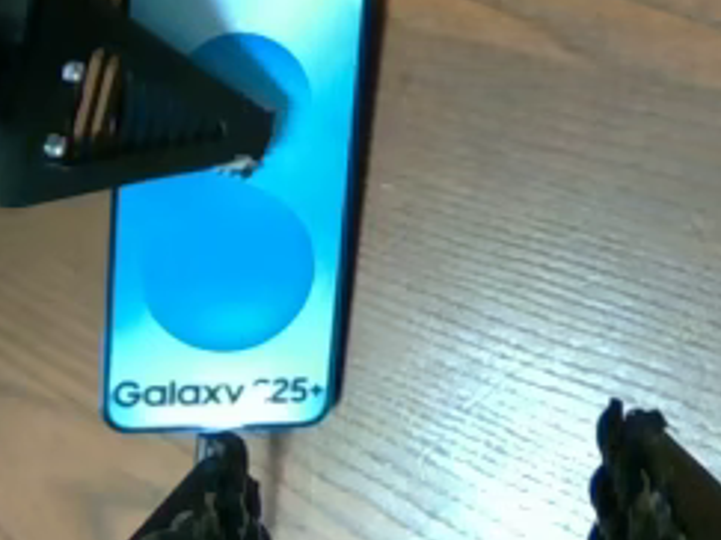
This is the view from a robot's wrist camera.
From the lens, point x=244, y=499 is about 0.097 m away.
The depth at point x=321, y=449 is 0.344 m.
The actual distance between point x=651, y=324 and point x=244, y=499 is close to 0.208 m.
From the viewpoint of this photo, point x=571, y=232 is 0.288 m away.
Seen from the camera, point x=550, y=407 lies at a depth of 0.300 m.
Measured from the camera, point x=149, y=215 is 0.307 m away.
The distance from the camera to point x=651, y=324 is 0.281 m.
